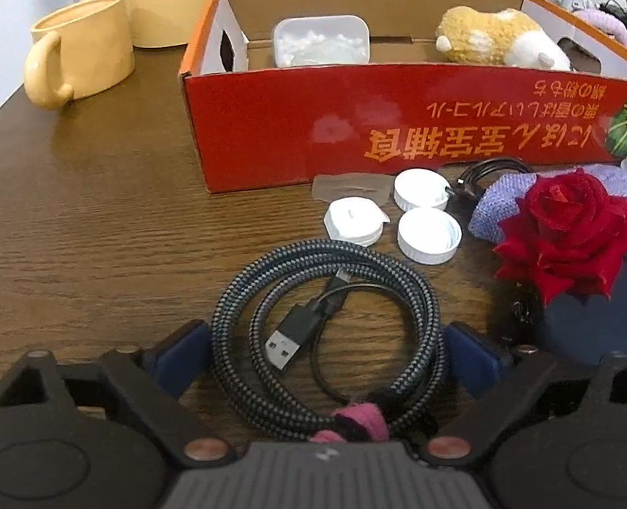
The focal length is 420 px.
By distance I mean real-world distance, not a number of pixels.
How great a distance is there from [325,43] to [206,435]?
0.286m

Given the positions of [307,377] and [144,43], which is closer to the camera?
[307,377]

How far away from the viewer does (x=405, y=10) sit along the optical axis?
353 millimetres

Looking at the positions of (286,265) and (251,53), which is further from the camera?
(251,53)

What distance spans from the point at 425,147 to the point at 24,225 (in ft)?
0.799

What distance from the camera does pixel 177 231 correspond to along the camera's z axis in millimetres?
205

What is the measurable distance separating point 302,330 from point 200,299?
5.1 centimetres

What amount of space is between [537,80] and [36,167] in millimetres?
331

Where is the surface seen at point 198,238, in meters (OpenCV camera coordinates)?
(-0.057, -0.007, 0.201)

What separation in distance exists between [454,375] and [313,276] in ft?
0.235

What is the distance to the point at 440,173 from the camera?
0.735 ft

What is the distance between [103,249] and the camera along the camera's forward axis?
19.8 cm

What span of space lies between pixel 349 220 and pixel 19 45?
77.8 cm

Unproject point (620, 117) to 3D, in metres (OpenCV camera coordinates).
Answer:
(0.202, -0.087, 0.208)

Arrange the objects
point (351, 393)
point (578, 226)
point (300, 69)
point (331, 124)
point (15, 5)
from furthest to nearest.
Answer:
point (15, 5) → point (331, 124) → point (300, 69) → point (351, 393) → point (578, 226)

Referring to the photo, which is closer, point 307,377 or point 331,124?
point 307,377

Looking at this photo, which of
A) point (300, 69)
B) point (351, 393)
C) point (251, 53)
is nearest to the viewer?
point (351, 393)

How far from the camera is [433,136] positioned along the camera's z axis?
208mm

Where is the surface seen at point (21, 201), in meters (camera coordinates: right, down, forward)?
(-0.196, -0.032, 0.227)

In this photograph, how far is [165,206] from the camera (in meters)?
0.218

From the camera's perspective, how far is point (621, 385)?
0.247ft

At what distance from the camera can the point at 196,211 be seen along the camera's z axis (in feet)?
0.703

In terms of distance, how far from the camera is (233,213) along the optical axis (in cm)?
21.2
